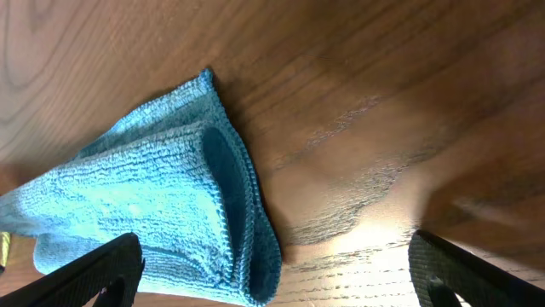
**Can you see if the cloth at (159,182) is left of the fingertips? Reply YES or NO.**
YES

**Would a 0.019m advance of the TCP along its approach vector fall short of the cloth? Reply YES or NO.**
YES

